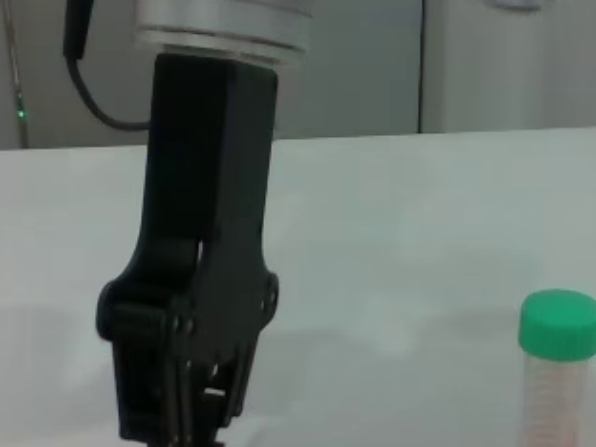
### Assess if pixel (304, 293) is at a larger distance from the camera than pixel (287, 190).
[A] No
[B] Yes
A

### Could you work out the distance between pixel (447, 106) and pixel (29, 104)?
[A] 27.6 in
[B] 77.0 in
[C] 128.6 in
[D] 46.1 in
A

### Can you tell how far pixel (459, 165) is from the camera?
[A] 30.8 in
[B] 53.8 in
[C] 164.1 in
[D] 94.0 in
A

### Determine whether pixel (29, 104) is positioned at a distance of less than 60 in from the camera.
[A] No
[B] Yes
A

### How far away does pixel (447, 106) sit from the point where this was shot?
[A] 38.4 in
[B] 72.4 in
[C] 20.4 in
B

